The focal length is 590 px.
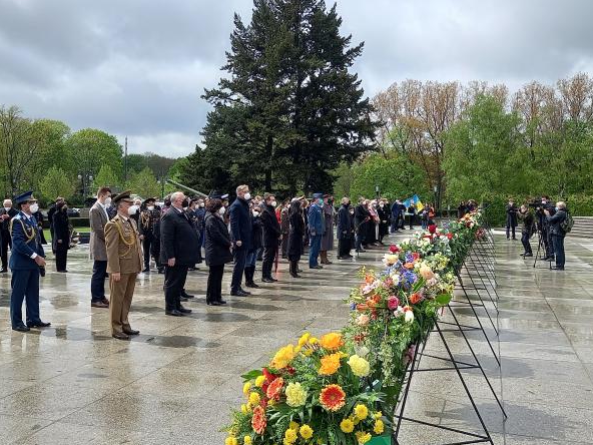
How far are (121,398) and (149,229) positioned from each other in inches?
445

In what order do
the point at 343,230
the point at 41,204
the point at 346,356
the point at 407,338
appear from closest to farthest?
1. the point at 346,356
2. the point at 407,338
3. the point at 343,230
4. the point at 41,204

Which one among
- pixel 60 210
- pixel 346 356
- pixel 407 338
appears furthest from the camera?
pixel 60 210

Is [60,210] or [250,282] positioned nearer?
[250,282]

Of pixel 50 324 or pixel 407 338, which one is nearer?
pixel 407 338

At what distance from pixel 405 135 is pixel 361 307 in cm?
5892

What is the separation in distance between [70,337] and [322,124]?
3440cm

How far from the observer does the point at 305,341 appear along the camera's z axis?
293 cm

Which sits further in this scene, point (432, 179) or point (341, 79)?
point (432, 179)

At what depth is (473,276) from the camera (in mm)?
15371

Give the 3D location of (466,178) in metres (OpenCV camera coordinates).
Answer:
(15.00, -3.85, 52.80)

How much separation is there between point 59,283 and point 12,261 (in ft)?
17.6

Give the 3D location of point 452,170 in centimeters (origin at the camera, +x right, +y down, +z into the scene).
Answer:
(1414, -469, 5421)

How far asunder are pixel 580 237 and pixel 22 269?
3250 centimetres

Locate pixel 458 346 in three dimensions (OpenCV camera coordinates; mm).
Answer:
(2075, 1588, 7658)

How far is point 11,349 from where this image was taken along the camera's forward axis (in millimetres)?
7219

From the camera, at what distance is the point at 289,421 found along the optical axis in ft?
8.55

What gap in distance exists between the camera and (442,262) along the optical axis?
520 centimetres

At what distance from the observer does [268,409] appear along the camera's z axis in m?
2.70

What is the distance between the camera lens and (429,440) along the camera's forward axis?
4516 mm

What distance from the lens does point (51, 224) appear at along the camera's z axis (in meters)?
16.1

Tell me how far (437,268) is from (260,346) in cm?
323

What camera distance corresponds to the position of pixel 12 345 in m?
7.42
